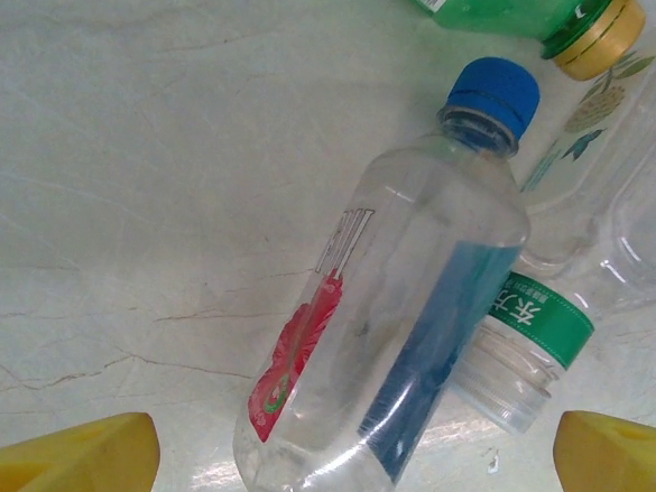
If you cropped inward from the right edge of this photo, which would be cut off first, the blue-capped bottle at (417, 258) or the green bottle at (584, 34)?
the green bottle
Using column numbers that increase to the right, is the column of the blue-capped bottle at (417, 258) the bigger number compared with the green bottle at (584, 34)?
no
